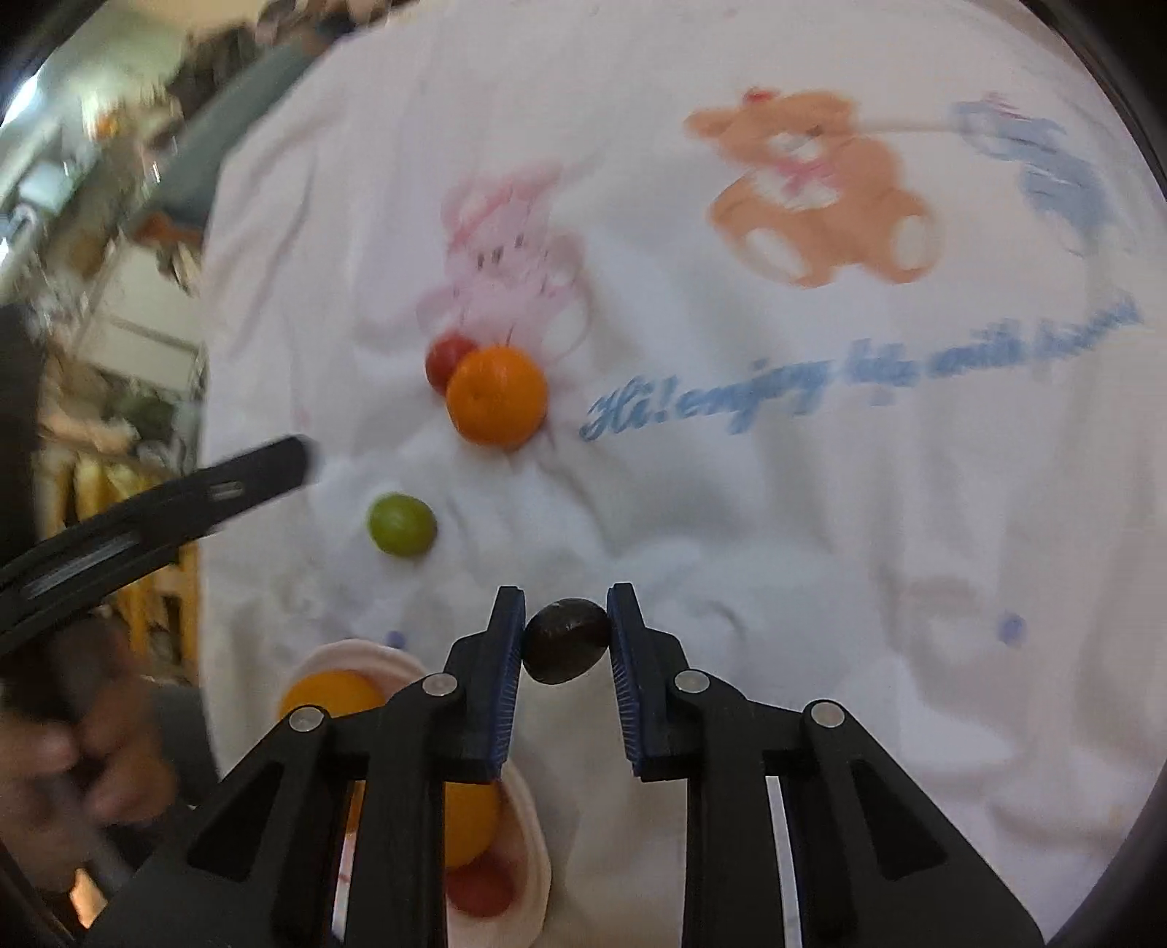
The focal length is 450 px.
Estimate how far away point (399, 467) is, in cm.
22.8
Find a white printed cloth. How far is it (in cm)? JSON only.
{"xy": [802, 547], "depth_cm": 13.5}
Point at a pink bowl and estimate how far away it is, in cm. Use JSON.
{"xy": [532, 868], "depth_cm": 13.6}
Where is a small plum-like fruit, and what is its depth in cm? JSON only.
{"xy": [568, 639], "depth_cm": 10.6}
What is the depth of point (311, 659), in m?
0.208
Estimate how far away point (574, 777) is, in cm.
15.3
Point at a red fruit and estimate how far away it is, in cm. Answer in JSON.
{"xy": [448, 360], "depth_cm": 20.3}
